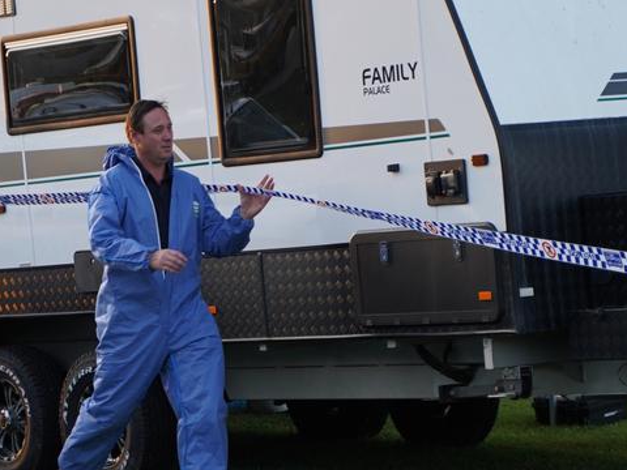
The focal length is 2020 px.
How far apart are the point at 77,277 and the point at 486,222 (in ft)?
8.59

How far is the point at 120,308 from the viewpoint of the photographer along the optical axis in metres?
8.80

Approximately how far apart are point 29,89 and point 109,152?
2.01 metres

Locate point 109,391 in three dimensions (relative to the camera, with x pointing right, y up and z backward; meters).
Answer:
(-0.89, -0.68, -8.80)

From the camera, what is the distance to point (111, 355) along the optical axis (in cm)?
882

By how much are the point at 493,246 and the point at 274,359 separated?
195 centimetres

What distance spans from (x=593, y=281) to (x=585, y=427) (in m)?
3.77

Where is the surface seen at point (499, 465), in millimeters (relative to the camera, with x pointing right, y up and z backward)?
(994, -1232, -10863)

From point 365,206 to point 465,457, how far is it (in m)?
2.59

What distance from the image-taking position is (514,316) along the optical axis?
8406 millimetres

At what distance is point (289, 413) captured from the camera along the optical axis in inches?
527

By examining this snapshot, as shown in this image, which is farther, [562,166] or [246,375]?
[246,375]

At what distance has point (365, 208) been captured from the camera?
9091 mm

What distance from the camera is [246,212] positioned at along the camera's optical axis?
8.74 m

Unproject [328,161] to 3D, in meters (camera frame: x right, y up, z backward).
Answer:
(0.07, 0.34, -9.23)

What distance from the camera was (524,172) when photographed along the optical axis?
27.8ft

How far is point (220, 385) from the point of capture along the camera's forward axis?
8758 mm

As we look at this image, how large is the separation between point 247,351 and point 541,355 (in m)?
1.84

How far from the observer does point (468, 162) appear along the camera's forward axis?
28.2 feet

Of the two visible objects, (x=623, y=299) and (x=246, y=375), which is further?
(x=246, y=375)
